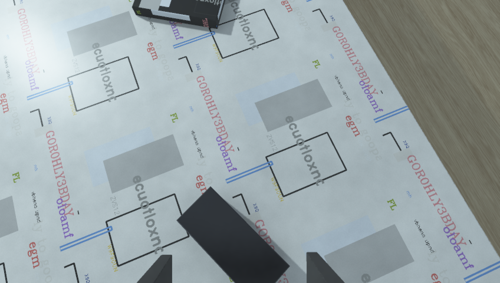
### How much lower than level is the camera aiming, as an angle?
73°

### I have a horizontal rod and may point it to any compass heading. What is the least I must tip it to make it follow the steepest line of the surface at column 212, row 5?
0°

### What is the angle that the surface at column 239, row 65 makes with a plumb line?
90°

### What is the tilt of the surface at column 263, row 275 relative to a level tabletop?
0°

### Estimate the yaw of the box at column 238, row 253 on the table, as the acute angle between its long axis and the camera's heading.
44°

